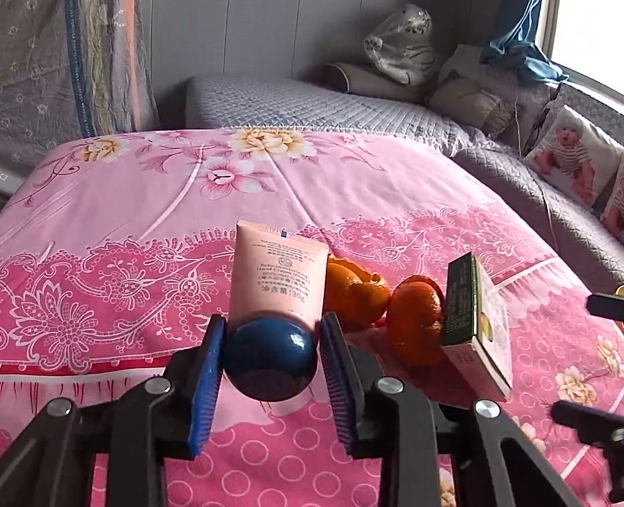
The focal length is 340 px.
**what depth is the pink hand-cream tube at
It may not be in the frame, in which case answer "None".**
5 inches

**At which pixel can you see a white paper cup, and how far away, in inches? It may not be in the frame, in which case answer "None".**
None

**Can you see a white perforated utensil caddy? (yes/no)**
no

